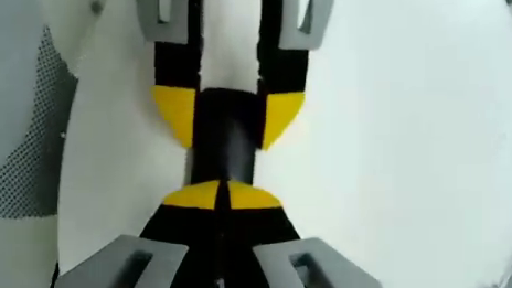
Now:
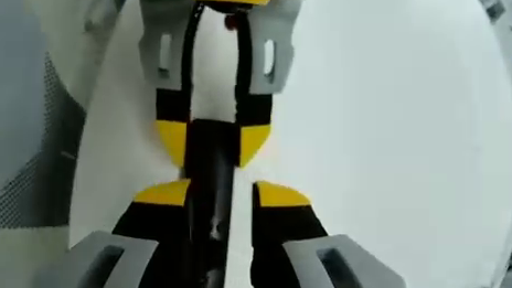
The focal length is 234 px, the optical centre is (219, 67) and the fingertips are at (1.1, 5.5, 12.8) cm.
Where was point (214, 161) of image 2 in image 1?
[230, 139]
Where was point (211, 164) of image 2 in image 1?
[226, 143]
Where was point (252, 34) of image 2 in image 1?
out of view
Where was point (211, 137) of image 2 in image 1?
[227, 109]
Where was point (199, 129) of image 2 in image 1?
[211, 100]
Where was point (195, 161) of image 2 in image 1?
[207, 140]
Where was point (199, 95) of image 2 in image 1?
[211, 59]
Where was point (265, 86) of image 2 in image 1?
[299, 39]
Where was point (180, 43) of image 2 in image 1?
out of view
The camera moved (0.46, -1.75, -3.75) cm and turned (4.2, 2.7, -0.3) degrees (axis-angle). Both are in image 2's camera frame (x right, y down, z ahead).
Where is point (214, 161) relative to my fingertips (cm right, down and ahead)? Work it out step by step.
In image 1: (230, 139)
Lens distortion: small
Corrected for the turn = (230, 139) rotated by (-4.2, -2.7, 0.3) degrees = (219, 158)
Shift in x = 219 - 214 = 5 px, too small to triangulate
Depth by eye ~ 17.0 cm
Right of the camera ~ -0.4 cm
Down from the camera ~ 7.3 cm
Offset = (right, down, depth) - fingertips = (-0.4, 7.3, 17.0) - (1.1, 5.5, 12.8) = (-1.5, 1.8, 4.2) cm
Between the fingers? no
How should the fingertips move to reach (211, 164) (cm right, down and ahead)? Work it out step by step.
In image 1: (226, 143)
Lens distortion: small
Corrected for the turn = (226, 143) rotated by (-4.2, -2.7, 0.3) degrees = (215, 162)
Shift in x = 215 - 211 = 4 px, too small to triangulate
Depth by eye ~ 16.9 cm
Right of the camera ~ -0.6 cm
Down from the camera ~ 7.5 cm
Offset = (right, down, depth) - fingertips = (-0.6, 7.5, 16.9) - (1.1, 5.5, 12.8) = (-1.7, 2.0, 4.1) cm
Between the fingers? no
